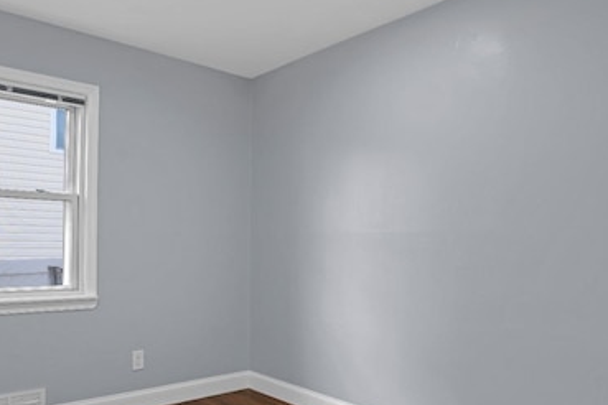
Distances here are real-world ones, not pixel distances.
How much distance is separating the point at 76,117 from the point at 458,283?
2610 millimetres

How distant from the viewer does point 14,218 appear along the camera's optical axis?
303cm

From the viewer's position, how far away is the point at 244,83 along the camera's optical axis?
4.29 meters

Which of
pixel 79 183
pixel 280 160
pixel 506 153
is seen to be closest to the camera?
pixel 506 153

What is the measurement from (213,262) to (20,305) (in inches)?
57.3

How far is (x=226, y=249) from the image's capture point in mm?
4038

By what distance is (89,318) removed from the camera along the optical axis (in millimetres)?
3207

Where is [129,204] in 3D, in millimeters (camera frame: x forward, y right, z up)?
(3478, -1229, -19)

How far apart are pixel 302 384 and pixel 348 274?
0.94 m

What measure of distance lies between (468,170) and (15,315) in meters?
2.76

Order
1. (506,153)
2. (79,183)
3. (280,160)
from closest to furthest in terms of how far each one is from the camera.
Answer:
1. (506,153)
2. (79,183)
3. (280,160)

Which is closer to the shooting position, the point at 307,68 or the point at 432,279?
the point at 432,279

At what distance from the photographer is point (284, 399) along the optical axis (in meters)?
3.75

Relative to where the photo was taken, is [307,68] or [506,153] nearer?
[506,153]

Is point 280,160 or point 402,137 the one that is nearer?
point 402,137

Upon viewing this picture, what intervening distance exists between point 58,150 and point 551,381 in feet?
10.3

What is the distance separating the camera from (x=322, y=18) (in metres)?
3.25

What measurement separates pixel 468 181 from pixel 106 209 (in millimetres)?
2274

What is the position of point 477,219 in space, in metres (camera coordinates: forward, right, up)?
(2.83, 0.90, -0.10)

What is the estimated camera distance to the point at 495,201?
277 centimetres

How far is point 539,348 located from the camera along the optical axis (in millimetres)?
2551

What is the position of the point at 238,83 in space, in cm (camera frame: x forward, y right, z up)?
(424, -55, 97)

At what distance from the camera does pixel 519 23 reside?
2.75m
